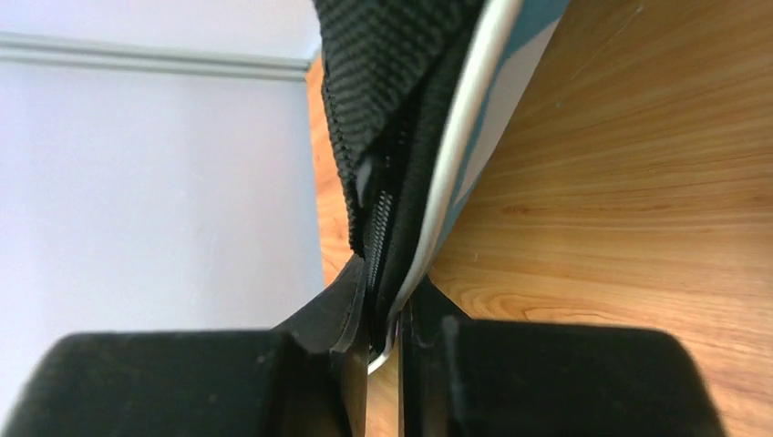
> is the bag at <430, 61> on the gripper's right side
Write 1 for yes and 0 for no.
1
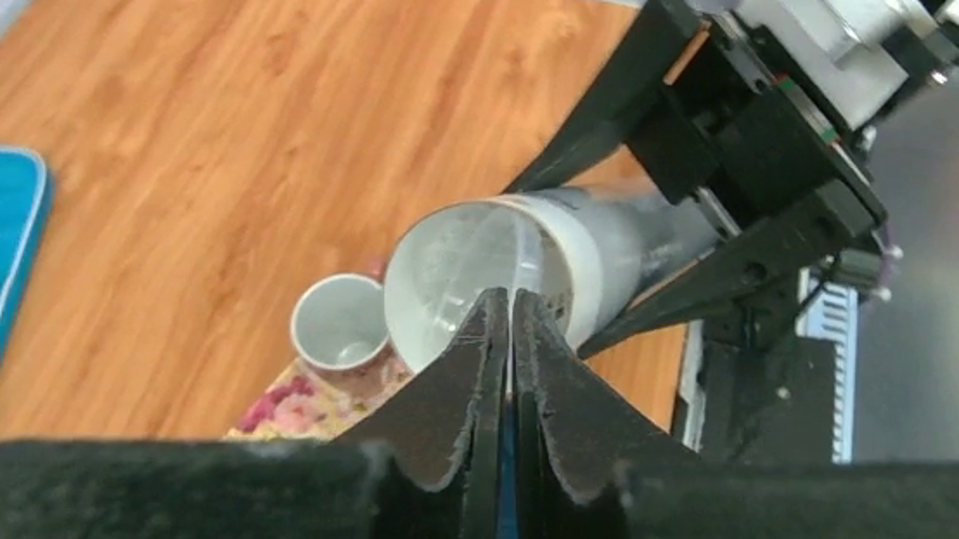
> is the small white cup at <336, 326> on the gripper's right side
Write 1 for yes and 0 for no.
0
